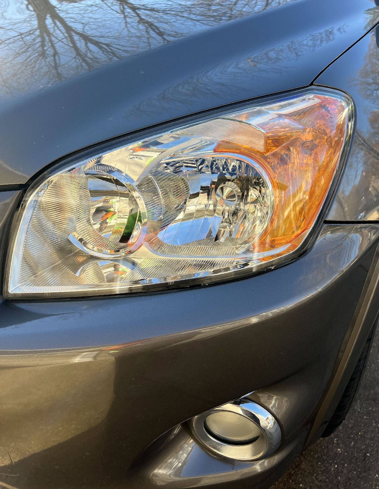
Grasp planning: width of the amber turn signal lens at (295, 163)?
It's about 16.7 cm across.
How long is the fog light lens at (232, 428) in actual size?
It's about 8.7 cm long.
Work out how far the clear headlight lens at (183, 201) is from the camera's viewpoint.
About 92.1 cm from the camera.
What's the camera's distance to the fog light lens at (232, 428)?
It's about 100.9 cm away.
